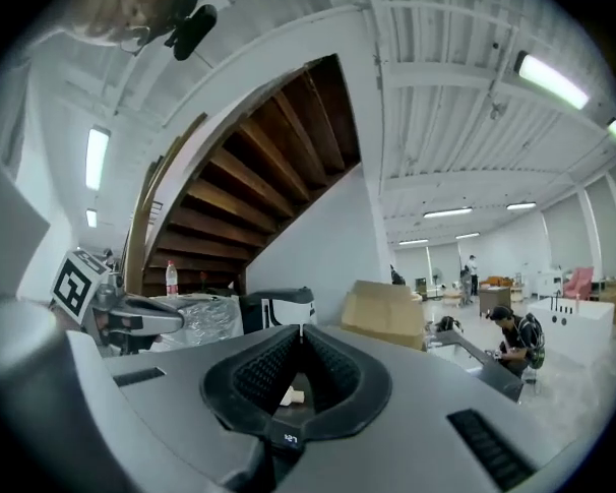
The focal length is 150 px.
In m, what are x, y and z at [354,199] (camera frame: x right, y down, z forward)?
(0.539, -0.546, 1.711)

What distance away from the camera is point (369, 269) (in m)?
1.583

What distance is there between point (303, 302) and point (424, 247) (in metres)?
5.692

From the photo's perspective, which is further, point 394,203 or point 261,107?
point 394,203

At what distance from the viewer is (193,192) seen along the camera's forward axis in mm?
868

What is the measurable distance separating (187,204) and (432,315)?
675.3 centimetres

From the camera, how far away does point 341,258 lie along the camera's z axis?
1682 millimetres

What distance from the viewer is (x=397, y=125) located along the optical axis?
1.190 meters

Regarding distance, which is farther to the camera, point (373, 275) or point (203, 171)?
point (373, 275)

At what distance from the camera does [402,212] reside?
335.0 cm

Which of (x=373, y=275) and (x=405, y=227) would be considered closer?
(x=373, y=275)

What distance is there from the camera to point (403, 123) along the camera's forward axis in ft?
3.797

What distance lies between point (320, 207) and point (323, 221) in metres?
0.167

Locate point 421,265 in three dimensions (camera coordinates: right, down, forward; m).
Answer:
(4.165, 0.705, 4.888)

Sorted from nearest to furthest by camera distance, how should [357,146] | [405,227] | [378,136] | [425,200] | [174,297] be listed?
[174,297]
[378,136]
[357,146]
[425,200]
[405,227]

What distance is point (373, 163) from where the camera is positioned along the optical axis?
148.9 centimetres

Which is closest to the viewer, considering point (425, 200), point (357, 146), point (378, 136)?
point (378, 136)

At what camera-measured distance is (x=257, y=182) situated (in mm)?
1202

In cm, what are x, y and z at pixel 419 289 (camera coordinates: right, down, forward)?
(417.7, 159.6, 492.8)

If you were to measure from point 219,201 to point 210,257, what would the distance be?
85.5cm

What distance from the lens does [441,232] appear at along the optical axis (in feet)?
13.439

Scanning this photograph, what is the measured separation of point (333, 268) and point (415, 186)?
5.868 feet

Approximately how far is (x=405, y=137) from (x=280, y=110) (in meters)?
1.410
